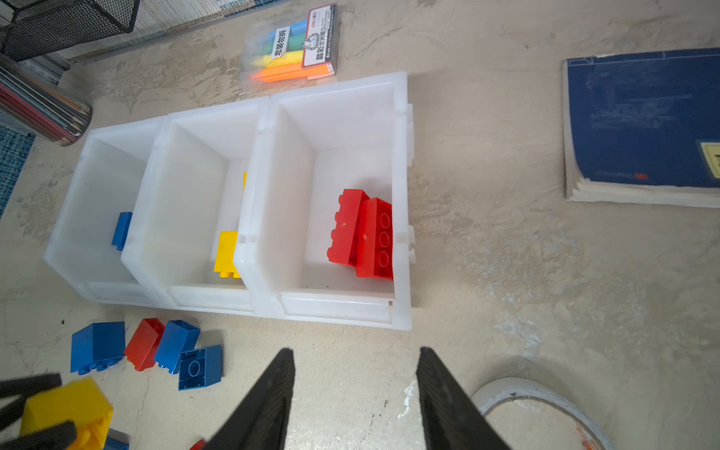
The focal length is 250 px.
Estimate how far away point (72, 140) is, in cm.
44.1
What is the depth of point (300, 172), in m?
0.254
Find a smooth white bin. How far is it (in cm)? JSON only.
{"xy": [81, 254], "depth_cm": 27.8}
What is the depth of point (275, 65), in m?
0.331
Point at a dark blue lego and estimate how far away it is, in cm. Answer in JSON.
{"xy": [181, 335], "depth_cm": 26.6}
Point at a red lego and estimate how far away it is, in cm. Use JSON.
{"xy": [141, 349], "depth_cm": 27.5}
